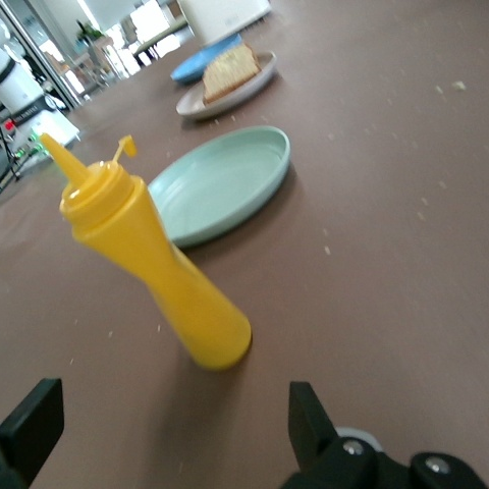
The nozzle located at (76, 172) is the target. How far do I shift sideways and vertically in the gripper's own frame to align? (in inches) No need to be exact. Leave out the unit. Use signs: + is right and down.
(-2, -4)
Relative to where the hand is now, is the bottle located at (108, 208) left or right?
left
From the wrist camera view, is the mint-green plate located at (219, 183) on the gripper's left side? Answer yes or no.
No.
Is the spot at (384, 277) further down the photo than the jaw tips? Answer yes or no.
No.
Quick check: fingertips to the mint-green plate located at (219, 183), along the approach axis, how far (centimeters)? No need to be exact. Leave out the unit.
31
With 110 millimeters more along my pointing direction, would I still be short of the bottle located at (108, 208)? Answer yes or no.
No.
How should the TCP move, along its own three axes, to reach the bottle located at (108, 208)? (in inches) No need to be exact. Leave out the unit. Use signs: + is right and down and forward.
(-1, -3, 2)
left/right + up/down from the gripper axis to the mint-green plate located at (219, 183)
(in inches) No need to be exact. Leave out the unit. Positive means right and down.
(1, -4)
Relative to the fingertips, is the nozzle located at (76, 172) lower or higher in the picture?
Higher.
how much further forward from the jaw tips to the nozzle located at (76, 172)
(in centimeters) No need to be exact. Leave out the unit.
5
